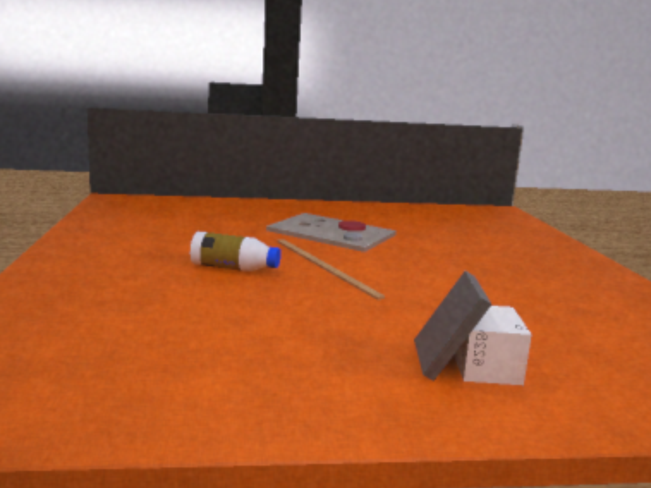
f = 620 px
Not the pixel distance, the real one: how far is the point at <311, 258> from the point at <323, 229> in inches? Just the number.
6
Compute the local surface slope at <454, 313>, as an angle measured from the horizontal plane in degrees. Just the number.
61
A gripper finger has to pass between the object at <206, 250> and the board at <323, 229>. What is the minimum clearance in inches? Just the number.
7
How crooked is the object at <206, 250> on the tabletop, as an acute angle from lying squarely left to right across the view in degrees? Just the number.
12
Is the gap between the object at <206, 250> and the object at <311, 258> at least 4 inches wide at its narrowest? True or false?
false
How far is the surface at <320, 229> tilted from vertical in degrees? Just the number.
88
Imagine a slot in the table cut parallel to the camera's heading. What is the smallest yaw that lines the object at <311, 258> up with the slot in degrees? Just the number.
33
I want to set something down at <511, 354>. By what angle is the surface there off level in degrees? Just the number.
90
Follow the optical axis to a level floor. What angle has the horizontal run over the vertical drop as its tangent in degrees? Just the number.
73
